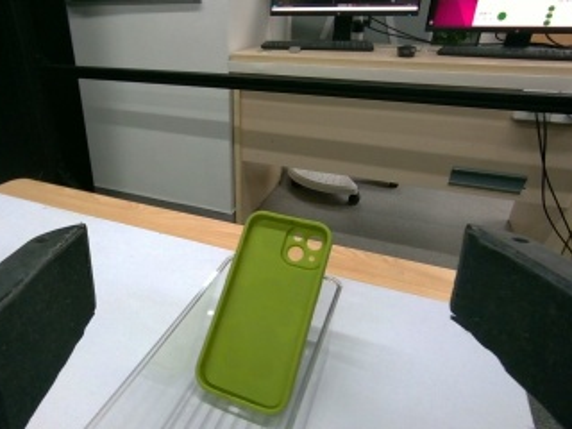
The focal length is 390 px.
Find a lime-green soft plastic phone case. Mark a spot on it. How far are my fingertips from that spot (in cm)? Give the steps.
Where the fingertips would meet: at (267, 236), depth ≈ 11.2 cm
Lime-green soft plastic phone case: at (249, 361), depth ≈ 29.8 cm
Ahead = object depth - fingertip depth = 29.8 - 11.2 = 18.6 cm
Right of the fingertips ≈ 0.1 cm
Down from the fingertips ≈ 10.7 cm
Distance = √(ahead² + right² + down²) = √(18.6² + 0.1² + 10.7²) = 21.5 cm
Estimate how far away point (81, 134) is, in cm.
156.4
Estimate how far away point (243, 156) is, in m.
1.62
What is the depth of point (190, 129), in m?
1.64
